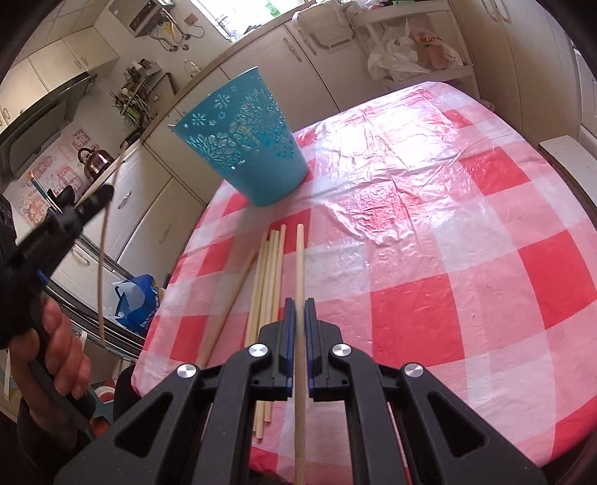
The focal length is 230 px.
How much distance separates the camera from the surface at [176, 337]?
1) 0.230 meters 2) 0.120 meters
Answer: 1)
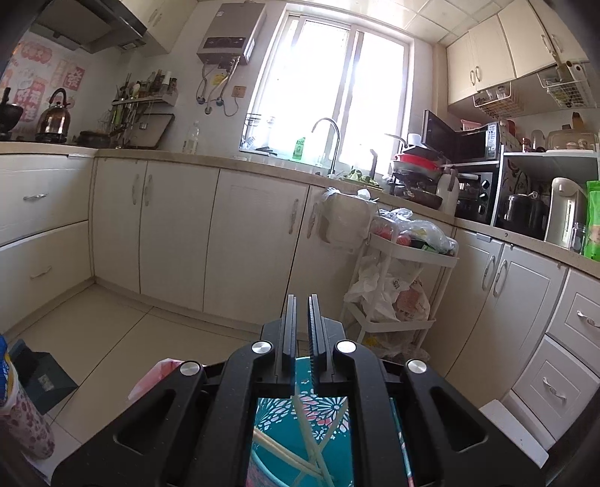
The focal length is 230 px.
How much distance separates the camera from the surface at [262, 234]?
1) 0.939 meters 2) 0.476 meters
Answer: 1)
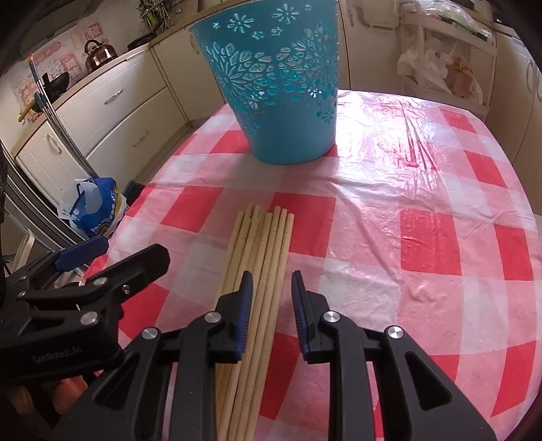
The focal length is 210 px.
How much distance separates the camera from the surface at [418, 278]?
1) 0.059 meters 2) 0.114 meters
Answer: 2)
